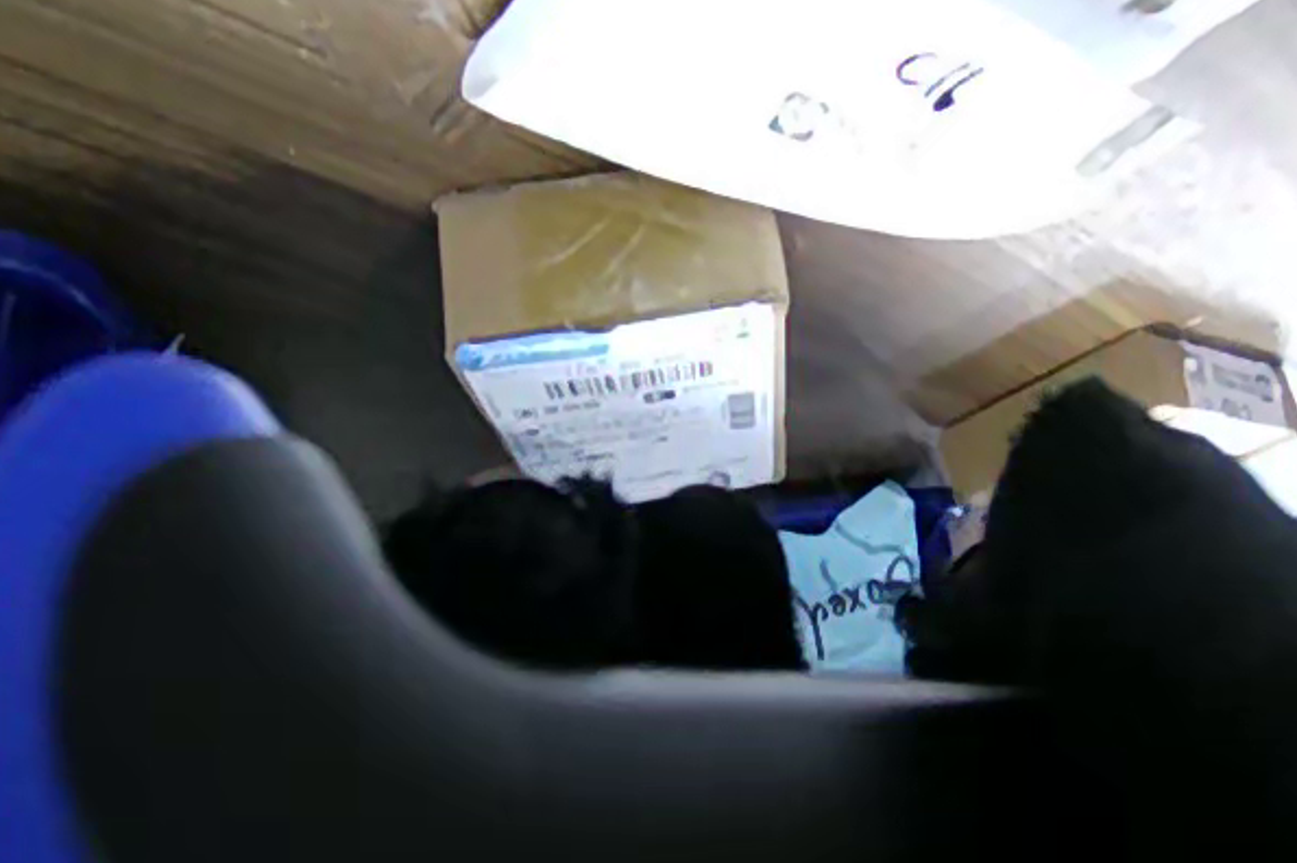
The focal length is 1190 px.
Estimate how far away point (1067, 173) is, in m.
0.268
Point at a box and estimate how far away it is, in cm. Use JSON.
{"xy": [613, 269], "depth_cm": 27.6}
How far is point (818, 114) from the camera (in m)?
0.239
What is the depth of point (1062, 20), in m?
0.235
